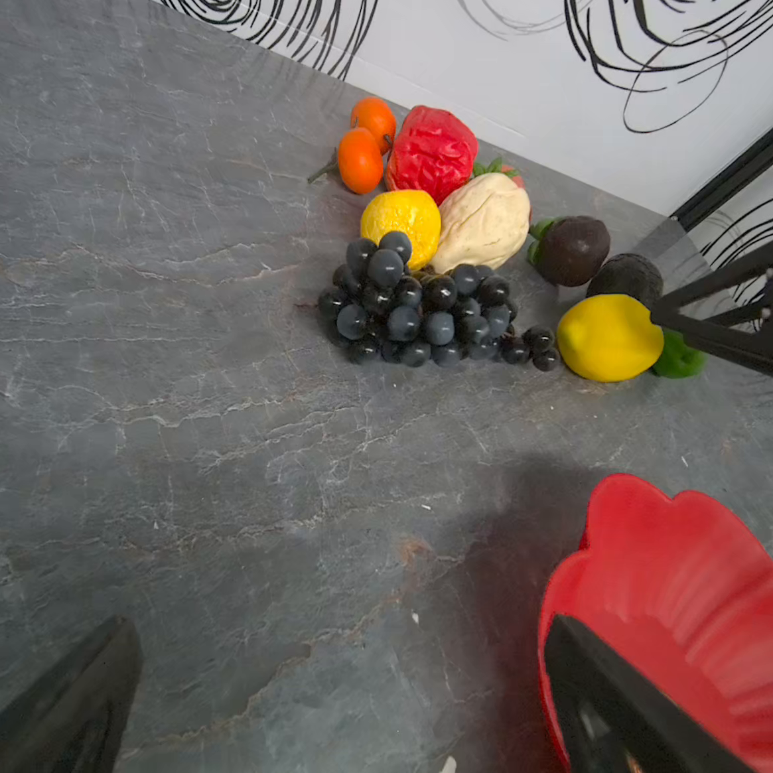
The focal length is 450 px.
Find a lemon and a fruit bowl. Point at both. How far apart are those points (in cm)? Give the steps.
Lemon: at (403, 210), depth ≈ 29.0 cm
Fruit bowl: at (669, 580), depth ≈ 27.2 cm
Gap across the image ≈ 27.1 cm
Depth gap = 29.0 − 27.2 = 1.8 cm
Total distance = √(gap across the image² + depth gap²) = √(27.1² + 1.8²) = 27.2 cm
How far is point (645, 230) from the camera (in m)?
0.622
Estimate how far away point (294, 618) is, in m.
0.189
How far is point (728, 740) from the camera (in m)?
0.249
